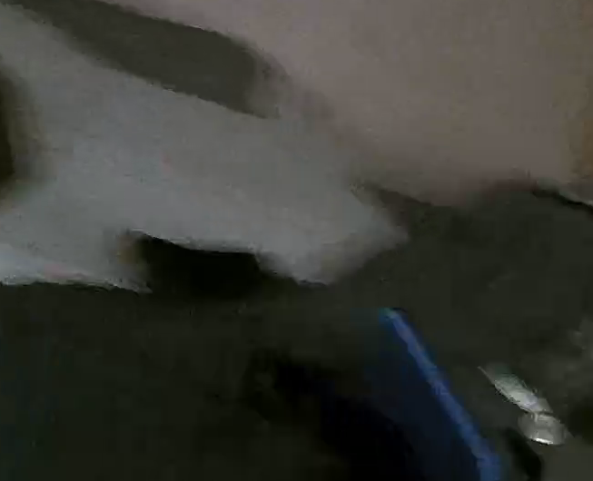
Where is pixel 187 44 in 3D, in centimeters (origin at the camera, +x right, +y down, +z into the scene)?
(-20.4, -38.0, 100.8)

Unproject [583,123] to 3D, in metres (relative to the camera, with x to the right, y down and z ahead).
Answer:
(0.858, -0.303, 1.446)

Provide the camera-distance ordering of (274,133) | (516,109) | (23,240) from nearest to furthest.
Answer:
(23,240)
(274,133)
(516,109)

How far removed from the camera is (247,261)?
0.536 metres

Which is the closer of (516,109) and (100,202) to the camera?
(100,202)

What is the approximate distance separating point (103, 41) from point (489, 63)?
3.155 feet

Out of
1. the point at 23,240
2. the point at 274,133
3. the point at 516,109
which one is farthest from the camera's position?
the point at 516,109

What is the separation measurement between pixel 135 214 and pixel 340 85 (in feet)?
2.804

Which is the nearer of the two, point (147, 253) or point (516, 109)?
point (147, 253)

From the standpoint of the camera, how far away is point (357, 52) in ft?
4.096

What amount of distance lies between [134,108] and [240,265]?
0.992 ft

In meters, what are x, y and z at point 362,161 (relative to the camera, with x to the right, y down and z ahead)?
(0.169, -0.194, 1.375)

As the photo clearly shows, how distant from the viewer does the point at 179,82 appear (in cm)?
86.2

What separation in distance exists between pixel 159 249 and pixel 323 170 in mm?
381

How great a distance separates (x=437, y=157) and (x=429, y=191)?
0.096m

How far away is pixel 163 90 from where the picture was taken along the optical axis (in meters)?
0.796

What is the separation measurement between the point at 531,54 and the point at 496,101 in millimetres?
162

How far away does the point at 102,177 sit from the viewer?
0.554m

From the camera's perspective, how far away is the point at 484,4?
124.0 cm

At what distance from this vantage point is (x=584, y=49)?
1.330 m

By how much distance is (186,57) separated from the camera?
95.6 cm

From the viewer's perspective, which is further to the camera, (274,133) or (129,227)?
(274,133)

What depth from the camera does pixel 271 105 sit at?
99.7 cm
